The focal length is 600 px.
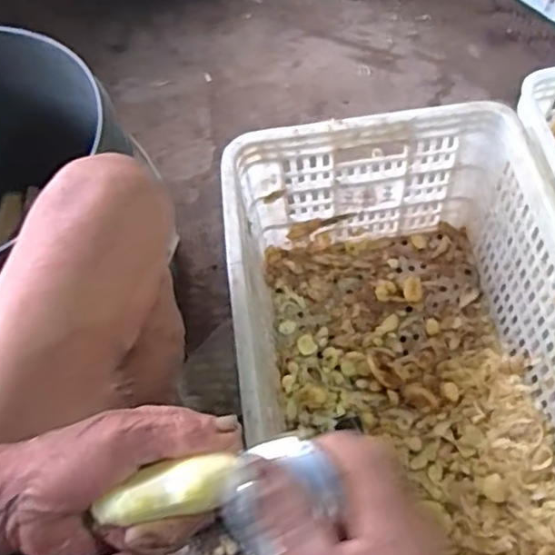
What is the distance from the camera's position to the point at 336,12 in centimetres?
120.4

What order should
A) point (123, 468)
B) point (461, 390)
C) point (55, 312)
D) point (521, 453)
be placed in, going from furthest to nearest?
1. point (461, 390)
2. point (521, 453)
3. point (55, 312)
4. point (123, 468)

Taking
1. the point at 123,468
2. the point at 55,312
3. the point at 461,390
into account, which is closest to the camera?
the point at 123,468

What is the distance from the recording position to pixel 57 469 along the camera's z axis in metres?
0.342

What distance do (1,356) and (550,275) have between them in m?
0.540

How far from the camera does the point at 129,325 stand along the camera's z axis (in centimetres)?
49.9

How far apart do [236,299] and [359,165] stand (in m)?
0.271

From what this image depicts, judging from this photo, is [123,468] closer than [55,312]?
Yes

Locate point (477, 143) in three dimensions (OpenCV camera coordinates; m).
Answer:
(0.262, -0.176, 0.747)

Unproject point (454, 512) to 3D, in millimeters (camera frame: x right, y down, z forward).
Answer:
(219, 284, 739)

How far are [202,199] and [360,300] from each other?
324 mm

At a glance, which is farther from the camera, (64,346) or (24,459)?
(64,346)

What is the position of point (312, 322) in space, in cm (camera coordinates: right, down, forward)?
(5.6, 6.4, 88.9)

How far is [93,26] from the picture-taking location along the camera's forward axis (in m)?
1.233

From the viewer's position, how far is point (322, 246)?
0.929 meters

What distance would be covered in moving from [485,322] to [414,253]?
15.1 cm

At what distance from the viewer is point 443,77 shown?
108.9 centimetres

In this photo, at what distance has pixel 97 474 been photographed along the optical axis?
342 millimetres

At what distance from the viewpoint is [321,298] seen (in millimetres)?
903

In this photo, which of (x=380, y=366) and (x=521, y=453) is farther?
(x=380, y=366)

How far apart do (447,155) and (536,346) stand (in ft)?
0.893

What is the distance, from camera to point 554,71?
70.4 centimetres
